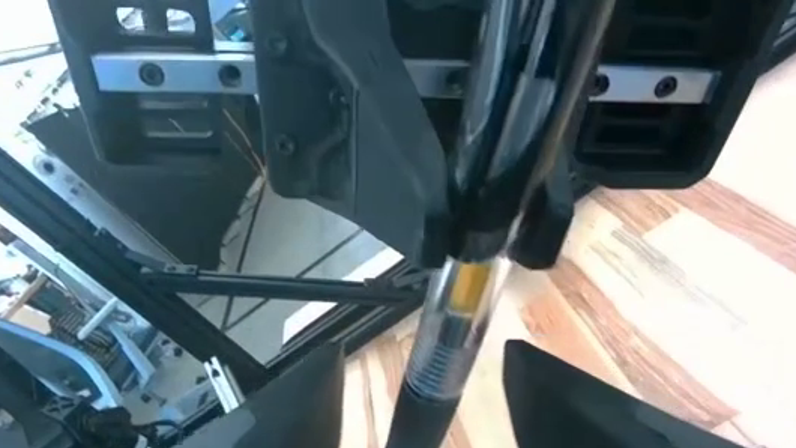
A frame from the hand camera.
1. how far to the black rubber grip from the fingertips
Answer in a sentence.
It's 0.022 m.
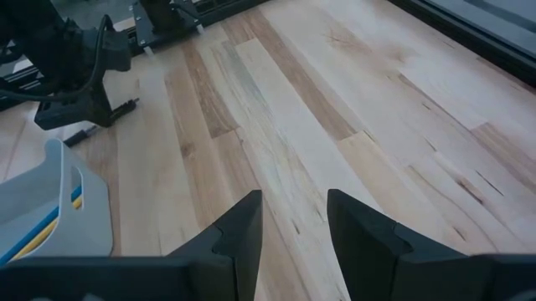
2. how far to the blue pencil from the fingertips
Answer in a sentence.
It's 0.359 m.
